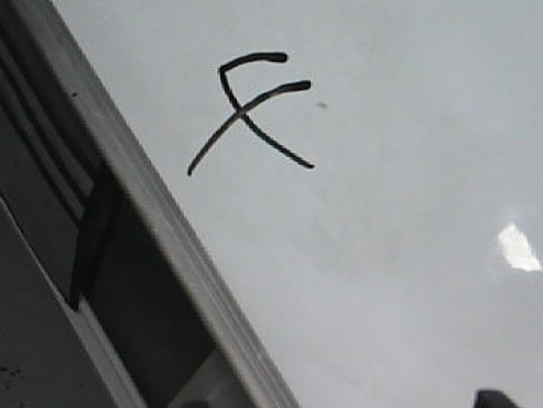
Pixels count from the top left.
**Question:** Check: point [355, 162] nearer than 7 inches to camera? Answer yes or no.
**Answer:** No.

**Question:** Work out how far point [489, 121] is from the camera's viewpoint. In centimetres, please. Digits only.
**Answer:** 31.1

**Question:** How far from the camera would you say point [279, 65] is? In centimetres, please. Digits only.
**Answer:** 35.3

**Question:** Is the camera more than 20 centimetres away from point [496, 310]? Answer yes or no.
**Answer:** Yes.

